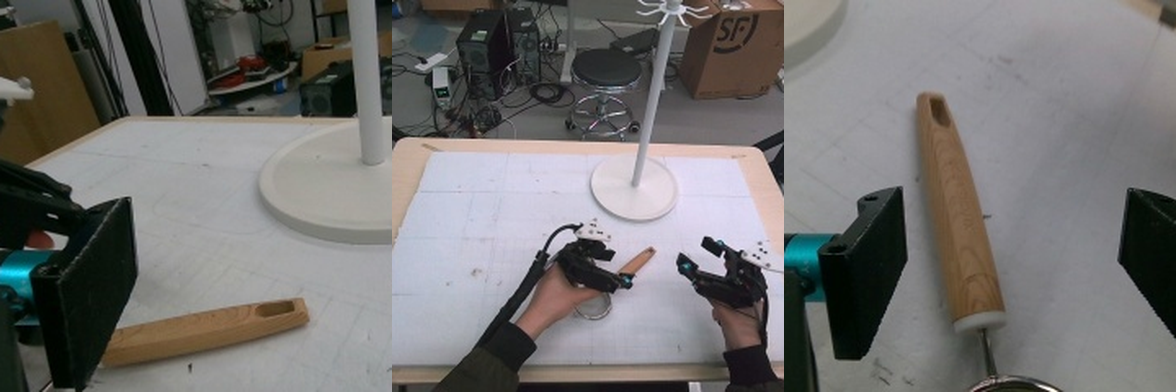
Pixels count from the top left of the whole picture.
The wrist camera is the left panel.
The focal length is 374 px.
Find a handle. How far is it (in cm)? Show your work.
Location: (209, 329)
Opposite edges: (200, 312), (207, 350)
Apparent size = sqrt((207 - 200)^2 + (350 - 312)^2) = 39 px
Real size ≈ 2.1 cm
Distance from the camera = focal length * real size / apparent size = 374 * 2.1 / 39 = 20.1 cm
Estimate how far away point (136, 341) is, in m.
0.204
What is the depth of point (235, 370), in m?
0.196
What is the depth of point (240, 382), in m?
0.190
